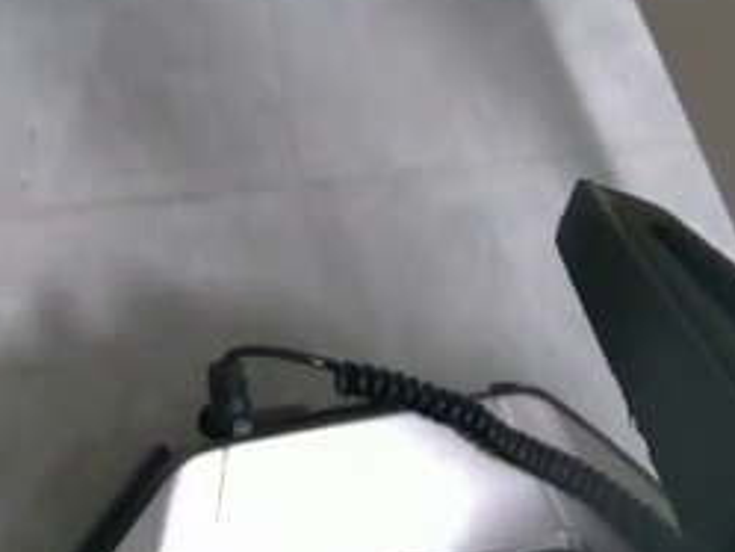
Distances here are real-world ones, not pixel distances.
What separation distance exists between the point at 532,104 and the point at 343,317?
11.33 inches

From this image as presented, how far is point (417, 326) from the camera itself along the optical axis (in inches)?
35.04

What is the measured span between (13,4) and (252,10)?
0.215 metres

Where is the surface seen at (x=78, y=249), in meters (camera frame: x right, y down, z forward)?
(-0.238, -0.022, 0.775)

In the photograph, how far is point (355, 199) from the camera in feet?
2.903

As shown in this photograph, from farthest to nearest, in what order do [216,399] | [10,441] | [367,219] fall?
[367,219] → [10,441] → [216,399]

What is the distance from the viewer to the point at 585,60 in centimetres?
100.7

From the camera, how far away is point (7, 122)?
2.512 ft

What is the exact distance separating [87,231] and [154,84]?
14.6 cm

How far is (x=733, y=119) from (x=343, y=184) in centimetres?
31.5

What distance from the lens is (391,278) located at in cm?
88.7

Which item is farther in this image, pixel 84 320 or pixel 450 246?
pixel 450 246

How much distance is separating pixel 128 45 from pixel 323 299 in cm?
27.9

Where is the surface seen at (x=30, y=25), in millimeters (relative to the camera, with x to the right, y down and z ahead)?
(-284, -216, 783)

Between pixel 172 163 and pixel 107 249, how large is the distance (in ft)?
0.314

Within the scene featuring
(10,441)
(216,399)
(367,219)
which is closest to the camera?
(216,399)

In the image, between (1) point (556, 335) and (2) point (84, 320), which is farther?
(1) point (556, 335)

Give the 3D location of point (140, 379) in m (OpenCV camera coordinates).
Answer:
(-0.186, 0.085, 0.779)

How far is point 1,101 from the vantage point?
0.766 meters

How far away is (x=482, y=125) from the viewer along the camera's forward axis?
3.120ft

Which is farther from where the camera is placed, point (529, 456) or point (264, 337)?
point (264, 337)

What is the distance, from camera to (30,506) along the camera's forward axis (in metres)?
0.727

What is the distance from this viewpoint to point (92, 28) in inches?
31.73
